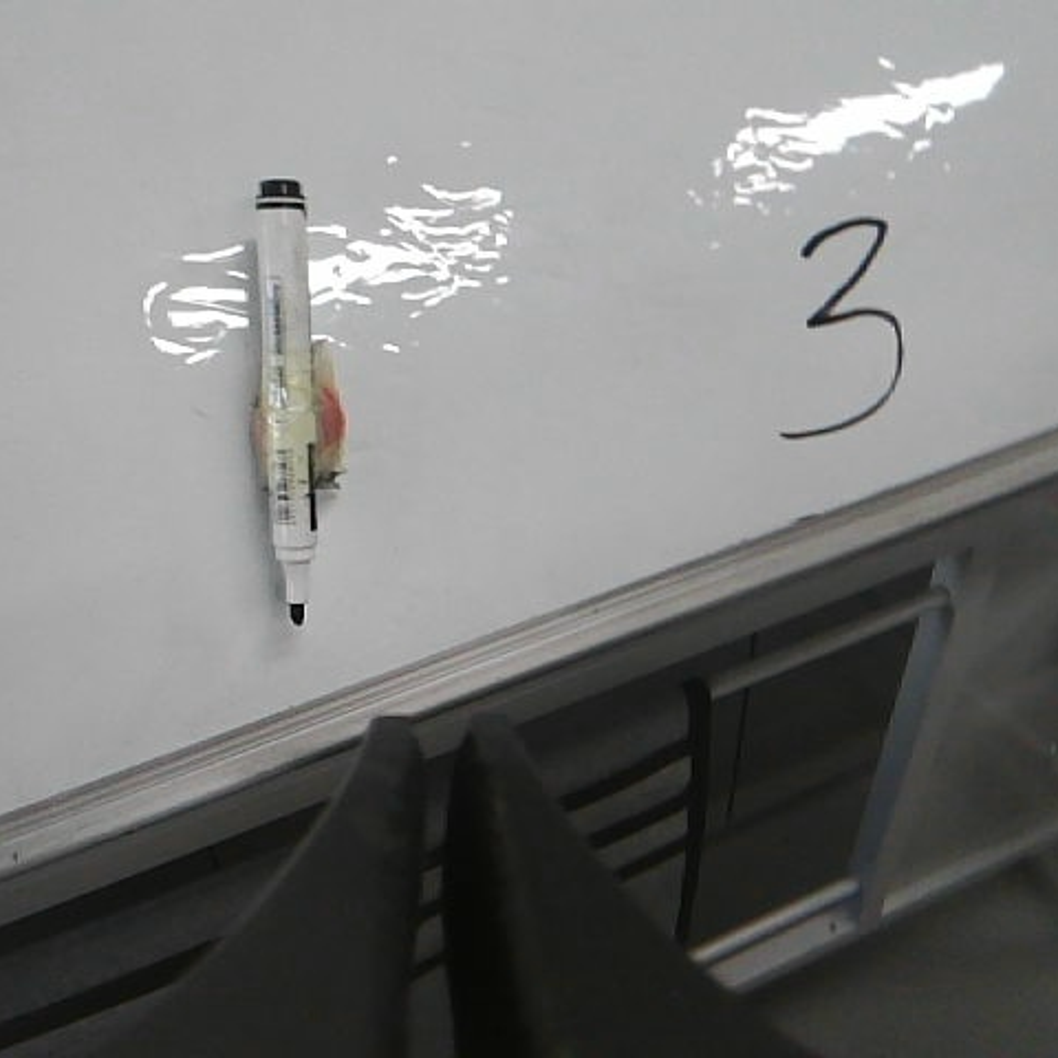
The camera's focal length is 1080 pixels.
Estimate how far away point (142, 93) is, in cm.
33.4
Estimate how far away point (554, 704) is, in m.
0.418
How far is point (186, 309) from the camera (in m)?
0.343
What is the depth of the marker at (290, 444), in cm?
33.2
